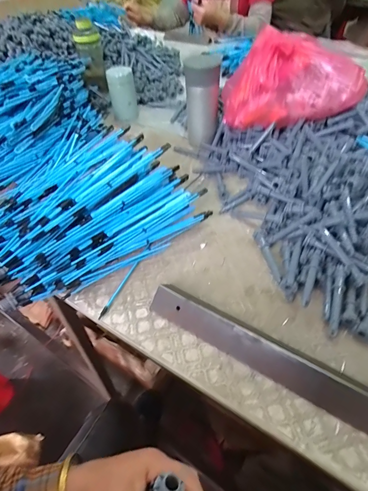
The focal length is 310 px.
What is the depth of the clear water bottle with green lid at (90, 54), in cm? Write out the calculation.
Edge pixels: (85, 17), (100, 89)
Actual size: about 20.0 cm
Size in the image = sqrt((100 - 85)^2 + (89 - 17)^2) = 74 px
Distance from the camera = focal length * actual size / size in the image = 310 * 20.0 / 74 = 83.8 cm
